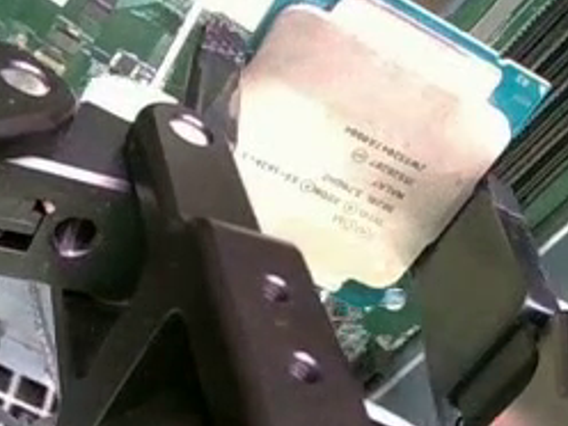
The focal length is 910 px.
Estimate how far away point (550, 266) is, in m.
0.255
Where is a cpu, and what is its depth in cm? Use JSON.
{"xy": [367, 131], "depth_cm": 14.3}
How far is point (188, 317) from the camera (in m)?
0.086
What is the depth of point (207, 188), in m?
0.102
